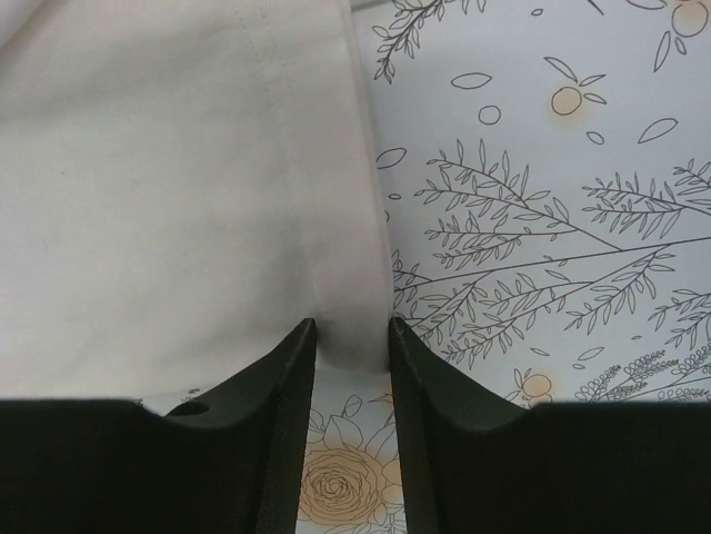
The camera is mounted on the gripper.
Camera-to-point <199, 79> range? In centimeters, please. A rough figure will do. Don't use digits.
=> thirteen centimetres
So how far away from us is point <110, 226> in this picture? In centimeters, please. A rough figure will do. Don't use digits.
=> fourteen centimetres
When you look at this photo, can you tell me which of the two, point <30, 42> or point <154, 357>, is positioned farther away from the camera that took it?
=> point <154, 357>
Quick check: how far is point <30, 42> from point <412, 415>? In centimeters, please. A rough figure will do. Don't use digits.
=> fifteen centimetres
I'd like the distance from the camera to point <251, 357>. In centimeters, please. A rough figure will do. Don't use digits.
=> sixteen centimetres
